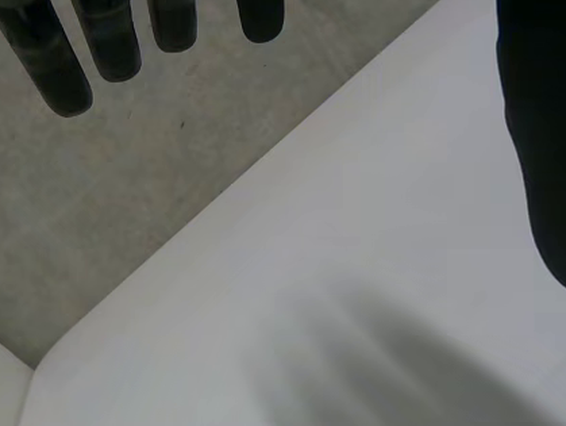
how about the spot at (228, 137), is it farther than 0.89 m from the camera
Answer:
No
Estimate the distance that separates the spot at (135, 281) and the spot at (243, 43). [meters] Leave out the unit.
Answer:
0.328
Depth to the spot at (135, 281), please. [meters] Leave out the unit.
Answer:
0.657
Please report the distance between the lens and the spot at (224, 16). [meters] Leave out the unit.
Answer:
0.659
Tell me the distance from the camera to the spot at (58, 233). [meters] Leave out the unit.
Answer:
0.660
